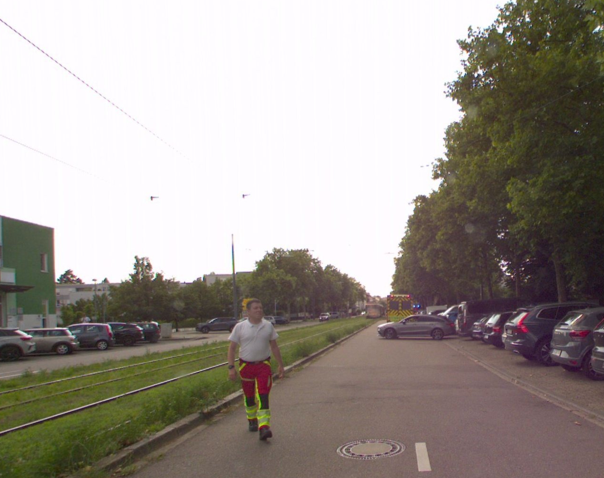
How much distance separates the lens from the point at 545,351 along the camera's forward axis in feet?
35.0

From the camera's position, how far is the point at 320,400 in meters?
8.04

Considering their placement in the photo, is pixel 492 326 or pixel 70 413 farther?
pixel 492 326

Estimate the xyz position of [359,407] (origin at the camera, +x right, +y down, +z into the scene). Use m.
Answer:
(0.93, 2.67, 7.25)

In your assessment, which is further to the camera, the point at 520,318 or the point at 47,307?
the point at 47,307

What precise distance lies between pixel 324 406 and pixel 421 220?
23.0m

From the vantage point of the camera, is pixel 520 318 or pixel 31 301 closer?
pixel 520 318

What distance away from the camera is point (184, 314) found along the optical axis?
191 feet

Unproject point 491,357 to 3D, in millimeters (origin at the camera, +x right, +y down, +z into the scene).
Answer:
(6087, 3697, 13606)

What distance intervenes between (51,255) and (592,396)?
153ft

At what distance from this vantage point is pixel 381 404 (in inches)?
288

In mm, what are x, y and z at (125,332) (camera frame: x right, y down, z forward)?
(-10698, 6098, 33055)

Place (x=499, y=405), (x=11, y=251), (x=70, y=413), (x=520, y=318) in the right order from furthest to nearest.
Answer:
(x=11, y=251) > (x=520, y=318) > (x=70, y=413) > (x=499, y=405)

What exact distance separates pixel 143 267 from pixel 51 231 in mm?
10622

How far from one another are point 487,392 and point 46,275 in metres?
44.1

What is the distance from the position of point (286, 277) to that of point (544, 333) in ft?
197

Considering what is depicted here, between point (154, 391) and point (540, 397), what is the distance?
307 inches

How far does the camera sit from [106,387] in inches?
454

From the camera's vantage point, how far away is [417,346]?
19.7 meters

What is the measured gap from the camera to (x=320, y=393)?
8821 mm

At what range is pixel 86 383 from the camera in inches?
488

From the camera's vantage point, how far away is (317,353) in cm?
1643

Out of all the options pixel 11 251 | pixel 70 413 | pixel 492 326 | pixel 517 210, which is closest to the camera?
pixel 70 413
